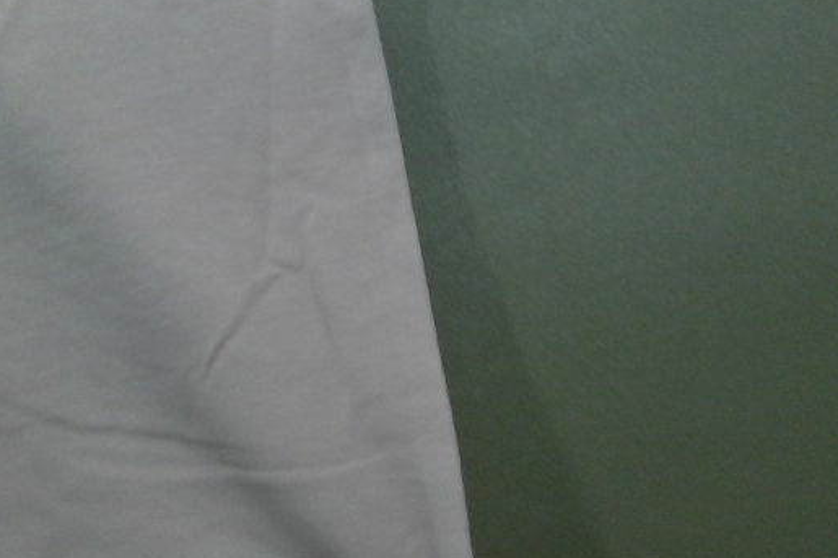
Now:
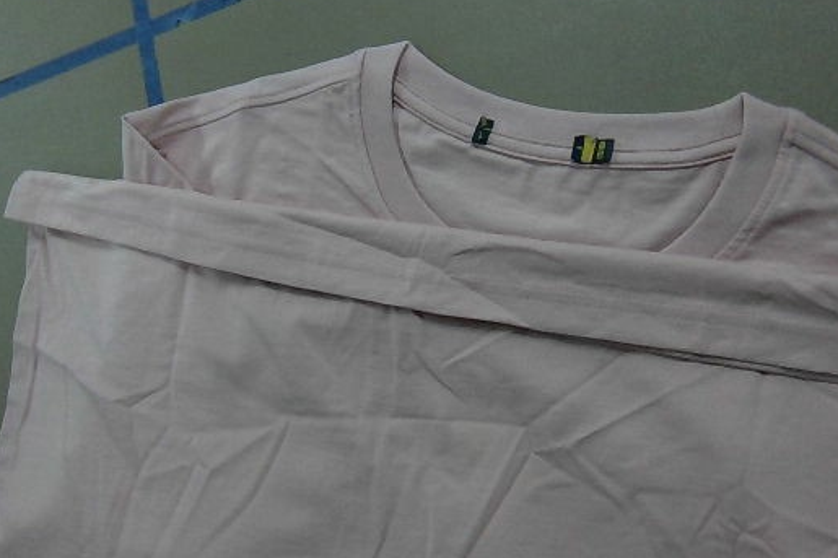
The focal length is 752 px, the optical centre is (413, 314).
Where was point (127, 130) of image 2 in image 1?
out of view
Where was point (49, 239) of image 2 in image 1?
out of view
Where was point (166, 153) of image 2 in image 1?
out of view
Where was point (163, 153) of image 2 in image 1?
out of view
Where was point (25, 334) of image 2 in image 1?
out of view
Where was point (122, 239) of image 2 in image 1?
out of view
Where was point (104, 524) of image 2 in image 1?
out of view
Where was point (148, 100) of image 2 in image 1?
out of view
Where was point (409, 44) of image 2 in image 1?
out of view
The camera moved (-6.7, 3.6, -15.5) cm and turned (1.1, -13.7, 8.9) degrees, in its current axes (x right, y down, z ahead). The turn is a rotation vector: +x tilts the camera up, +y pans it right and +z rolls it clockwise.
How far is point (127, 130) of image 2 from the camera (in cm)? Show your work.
Match in image 1: out of view, so can't triangulate
Depth by eye ≈ 40.2 cm
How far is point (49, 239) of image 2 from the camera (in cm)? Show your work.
Match in image 1: out of view, so can't triangulate
Depth by eye ≈ 41.5 cm
